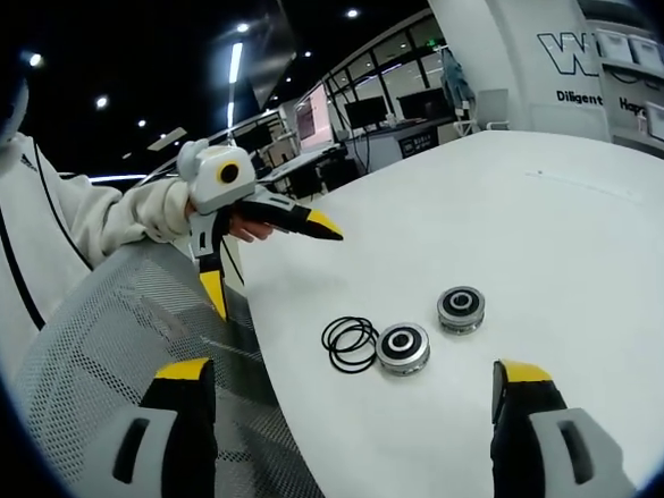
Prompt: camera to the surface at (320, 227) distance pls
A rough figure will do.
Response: Its depth is about 11 inches.

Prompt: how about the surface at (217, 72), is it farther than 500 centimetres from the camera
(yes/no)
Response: no

